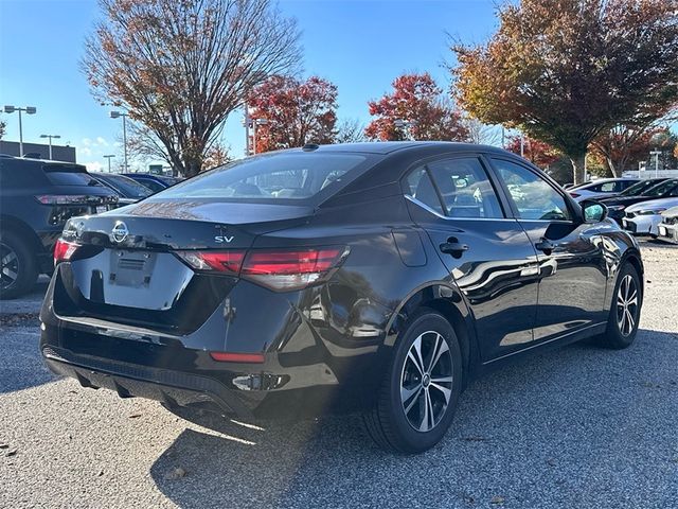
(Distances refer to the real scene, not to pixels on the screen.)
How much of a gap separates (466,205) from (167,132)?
19362 millimetres

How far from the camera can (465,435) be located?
3.65m

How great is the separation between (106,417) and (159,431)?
434 mm

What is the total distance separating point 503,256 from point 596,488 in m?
1.39

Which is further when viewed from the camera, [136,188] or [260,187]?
[136,188]

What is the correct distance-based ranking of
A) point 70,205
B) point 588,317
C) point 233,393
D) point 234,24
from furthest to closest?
point 234,24
point 70,205
point 588,317
point 233,393

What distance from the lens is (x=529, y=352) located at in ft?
13.8

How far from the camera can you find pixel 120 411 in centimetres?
402

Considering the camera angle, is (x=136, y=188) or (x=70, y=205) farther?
(x=136, y=188)

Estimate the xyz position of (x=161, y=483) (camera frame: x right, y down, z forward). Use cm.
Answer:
(-84, 109, 309)

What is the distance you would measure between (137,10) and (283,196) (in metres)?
18.5

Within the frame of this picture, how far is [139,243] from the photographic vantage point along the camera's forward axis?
299 centimetres

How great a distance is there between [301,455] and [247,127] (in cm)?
2201

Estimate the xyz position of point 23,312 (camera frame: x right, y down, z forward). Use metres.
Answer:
(-3.34, 0.61, 6.88)

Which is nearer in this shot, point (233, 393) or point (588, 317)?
point (233, 393)

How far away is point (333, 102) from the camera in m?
35.2

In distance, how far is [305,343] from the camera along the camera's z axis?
2824 millimetres

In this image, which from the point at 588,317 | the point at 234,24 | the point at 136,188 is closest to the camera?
the point at 588,317

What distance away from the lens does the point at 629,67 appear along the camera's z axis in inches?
694

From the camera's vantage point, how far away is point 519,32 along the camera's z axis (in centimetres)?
1895

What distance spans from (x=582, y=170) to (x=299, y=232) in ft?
66.3

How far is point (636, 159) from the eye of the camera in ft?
154

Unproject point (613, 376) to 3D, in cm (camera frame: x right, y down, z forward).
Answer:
(199, 88, 469)
